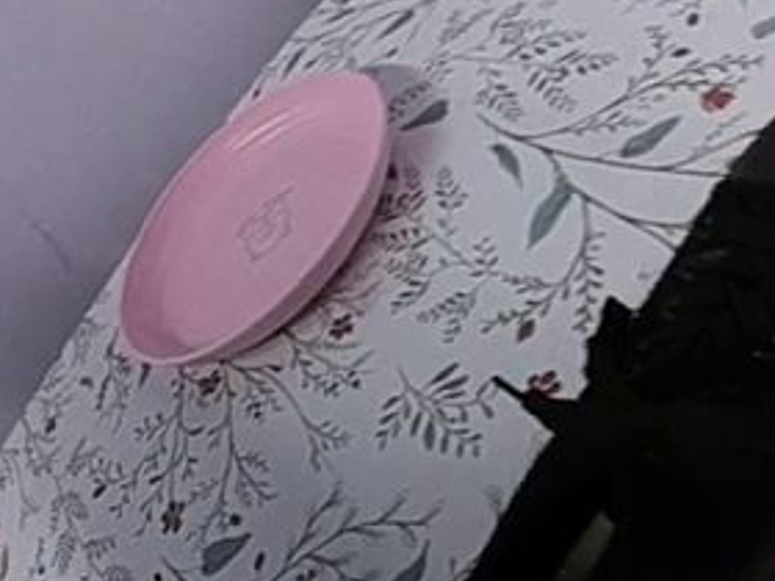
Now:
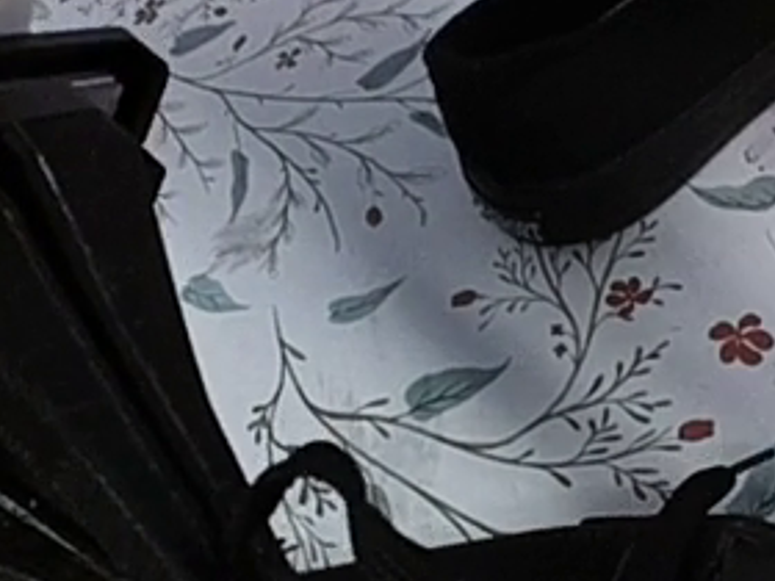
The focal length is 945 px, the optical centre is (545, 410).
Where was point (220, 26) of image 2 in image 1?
[238, 538]
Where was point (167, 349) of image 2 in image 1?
moved
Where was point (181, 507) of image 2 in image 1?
moved
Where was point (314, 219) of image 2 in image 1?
out of view
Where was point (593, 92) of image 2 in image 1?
out of view
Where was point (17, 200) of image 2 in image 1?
out of view
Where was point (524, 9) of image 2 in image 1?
out of view
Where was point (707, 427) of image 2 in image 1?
out of view
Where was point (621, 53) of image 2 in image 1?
out of view
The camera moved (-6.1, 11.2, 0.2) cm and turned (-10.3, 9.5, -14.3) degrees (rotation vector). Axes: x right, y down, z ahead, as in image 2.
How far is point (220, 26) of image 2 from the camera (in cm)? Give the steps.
Match in image 1: (238, 538)
Lens distortion: too large to triangulate
Depth ≈ 37.5 cm
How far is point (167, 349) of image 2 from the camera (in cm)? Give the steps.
Match in image 1: it moved, so can't triangulate
Depth ≈ 11.4 cm
